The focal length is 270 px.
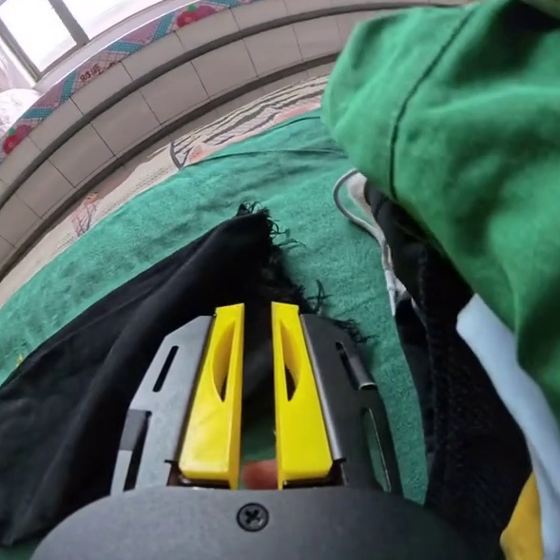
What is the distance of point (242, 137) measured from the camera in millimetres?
613

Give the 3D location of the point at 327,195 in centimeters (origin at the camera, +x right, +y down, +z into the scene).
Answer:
(7.1, -12.8, 39.7)

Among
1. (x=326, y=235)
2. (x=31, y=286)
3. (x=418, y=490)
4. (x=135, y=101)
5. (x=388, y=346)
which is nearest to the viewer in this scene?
(x=418, y=490)

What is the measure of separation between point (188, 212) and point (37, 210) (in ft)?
4.360

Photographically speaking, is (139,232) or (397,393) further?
(139,232)

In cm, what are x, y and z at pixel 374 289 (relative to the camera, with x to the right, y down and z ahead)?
(10.6, 0.9, 29.5)

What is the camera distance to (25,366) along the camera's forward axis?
1.237ft

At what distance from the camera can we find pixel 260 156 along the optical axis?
0.494 m

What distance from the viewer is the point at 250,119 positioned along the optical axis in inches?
26.26

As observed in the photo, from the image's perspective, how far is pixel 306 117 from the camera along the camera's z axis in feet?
1.754

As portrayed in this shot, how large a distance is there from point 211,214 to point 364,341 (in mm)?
325

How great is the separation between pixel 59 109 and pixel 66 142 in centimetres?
16.9

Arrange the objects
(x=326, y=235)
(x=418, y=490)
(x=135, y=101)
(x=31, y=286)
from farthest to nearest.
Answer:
(x=135, y=101) → (x=31, y=286) → (x=326, y=235) → (x=418, y=490)

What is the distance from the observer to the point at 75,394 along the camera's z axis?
314mm

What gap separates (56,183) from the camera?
3.525 feet

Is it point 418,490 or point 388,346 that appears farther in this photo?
point 388,346

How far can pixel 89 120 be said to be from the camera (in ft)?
3.208

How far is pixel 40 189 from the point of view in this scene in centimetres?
103.6

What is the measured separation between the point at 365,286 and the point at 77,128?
57.05 inches

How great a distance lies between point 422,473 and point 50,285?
77.4 centimetres

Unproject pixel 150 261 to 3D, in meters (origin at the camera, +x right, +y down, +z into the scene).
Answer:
(-0.222, -0.036, 0.435)

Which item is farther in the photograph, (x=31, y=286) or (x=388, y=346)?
(x=31, y=286)

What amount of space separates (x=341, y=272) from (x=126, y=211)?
1.595 ft
